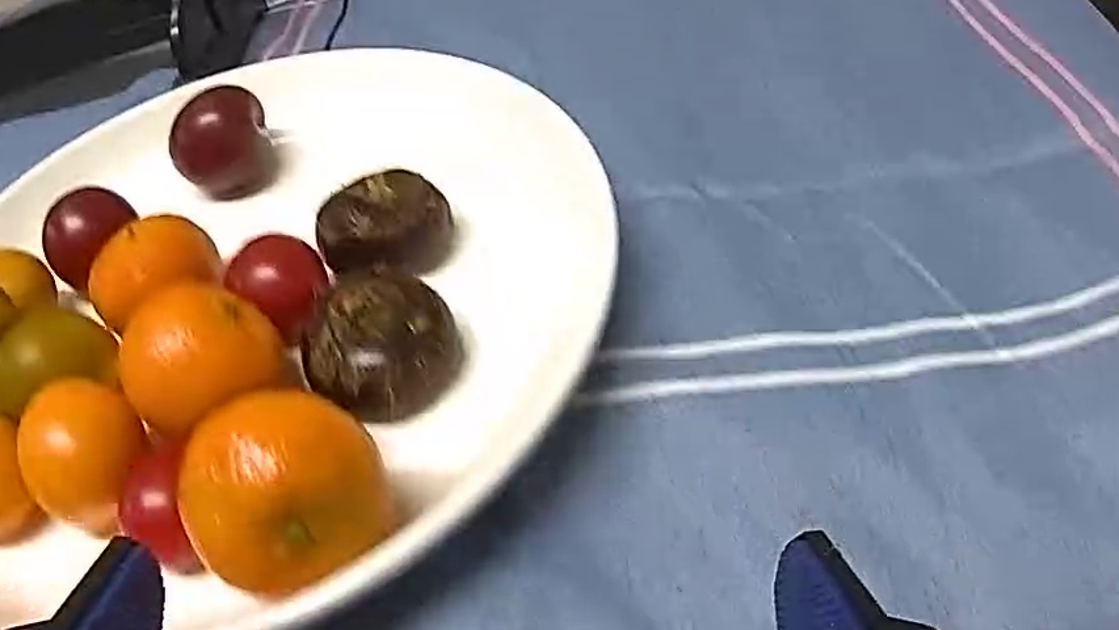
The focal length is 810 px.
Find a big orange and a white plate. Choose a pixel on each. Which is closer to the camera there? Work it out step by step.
Big orange: at (282, 491), depth ≈ 14.8 cm
White plate: at (533, 162), depth ≈ 25.4 cm
Compare the depths: 14.8 < 25.4
Closer: big orange
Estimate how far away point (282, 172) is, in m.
0.308
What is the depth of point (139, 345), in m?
0.195
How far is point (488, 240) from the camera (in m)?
0.252
